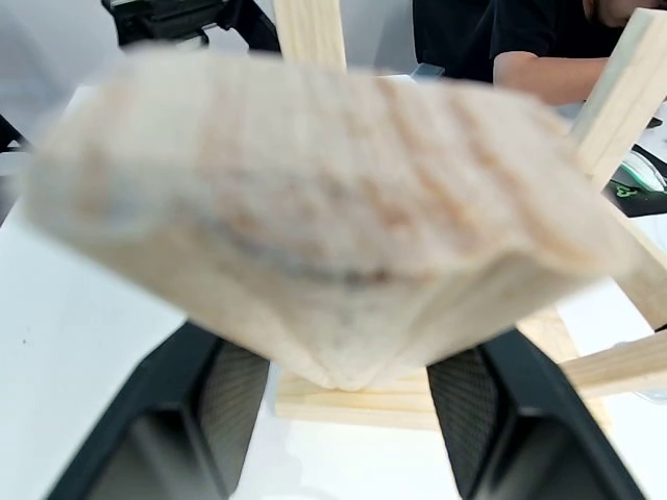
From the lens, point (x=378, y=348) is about 62 millimeters away.
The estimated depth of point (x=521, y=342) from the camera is 65 millimeters.
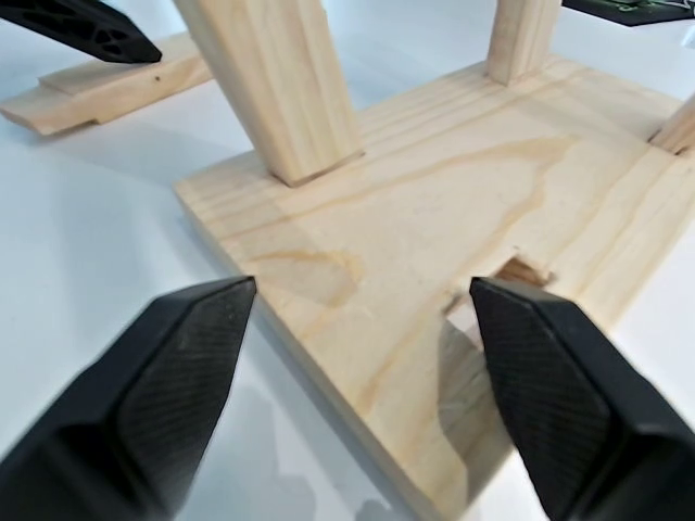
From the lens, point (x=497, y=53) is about 220 millimeters away.
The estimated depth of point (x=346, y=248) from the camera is 128 millimeters.
